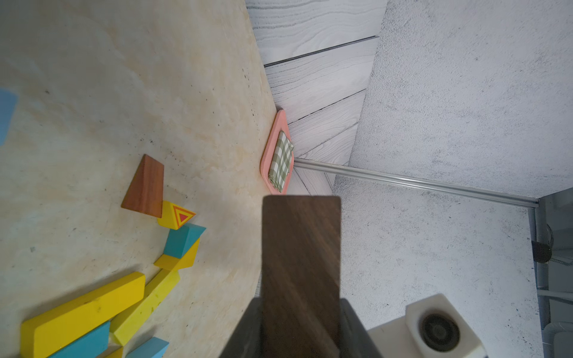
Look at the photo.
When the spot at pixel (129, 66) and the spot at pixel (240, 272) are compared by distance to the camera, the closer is the spot at pixel (129, 66).
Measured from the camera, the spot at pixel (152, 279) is 270 mm away.
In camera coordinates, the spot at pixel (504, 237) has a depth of 744 mm.
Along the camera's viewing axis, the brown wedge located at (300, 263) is 80 mm out.
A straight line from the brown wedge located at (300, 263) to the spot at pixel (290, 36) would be 481 mm long.
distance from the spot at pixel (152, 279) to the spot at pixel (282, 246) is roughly 281 mm
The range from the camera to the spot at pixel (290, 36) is 427 mm.
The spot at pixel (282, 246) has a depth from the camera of 81 mm.
